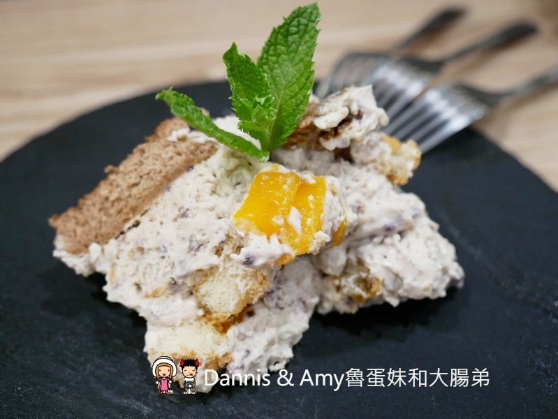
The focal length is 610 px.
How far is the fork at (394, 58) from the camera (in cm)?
35.2
